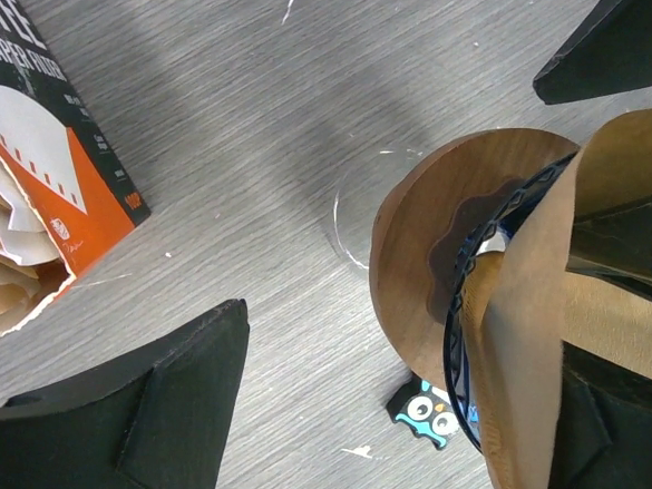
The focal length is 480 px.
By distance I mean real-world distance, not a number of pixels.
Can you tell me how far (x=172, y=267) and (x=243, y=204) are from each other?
5.6cm

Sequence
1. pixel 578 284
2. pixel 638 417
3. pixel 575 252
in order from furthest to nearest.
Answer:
pixel 578 284 > pixel 575 252 > pixel 638 417

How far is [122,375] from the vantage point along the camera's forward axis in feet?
0.292

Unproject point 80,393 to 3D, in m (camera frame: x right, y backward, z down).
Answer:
(-0.039, -0.080, 0.024)

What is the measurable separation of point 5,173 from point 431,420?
10.88 inches

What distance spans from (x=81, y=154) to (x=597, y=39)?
210mm

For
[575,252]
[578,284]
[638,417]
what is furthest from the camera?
[578,284]

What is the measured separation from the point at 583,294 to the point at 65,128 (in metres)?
0.219

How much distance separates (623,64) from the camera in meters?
0.142

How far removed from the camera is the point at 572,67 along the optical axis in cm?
15.0

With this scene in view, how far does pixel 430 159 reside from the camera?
0.521 ft

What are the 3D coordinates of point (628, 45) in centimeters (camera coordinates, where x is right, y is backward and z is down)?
(8.9, -13.4, -5.9)

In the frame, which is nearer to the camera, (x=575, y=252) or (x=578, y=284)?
(x=575, y=252)

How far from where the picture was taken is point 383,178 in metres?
0.301

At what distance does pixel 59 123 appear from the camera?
21.9 centimetres

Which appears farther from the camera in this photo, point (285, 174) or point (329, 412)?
point (329, 412)

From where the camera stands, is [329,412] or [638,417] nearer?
[638,417]

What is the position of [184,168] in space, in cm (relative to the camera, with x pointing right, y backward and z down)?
(-8.0, -28.3, -4.3)

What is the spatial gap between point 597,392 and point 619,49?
114 mm

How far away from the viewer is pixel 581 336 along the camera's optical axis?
0.136m

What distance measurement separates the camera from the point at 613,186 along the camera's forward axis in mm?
112

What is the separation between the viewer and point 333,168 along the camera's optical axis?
0.295m

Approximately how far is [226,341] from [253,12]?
8.24 inches
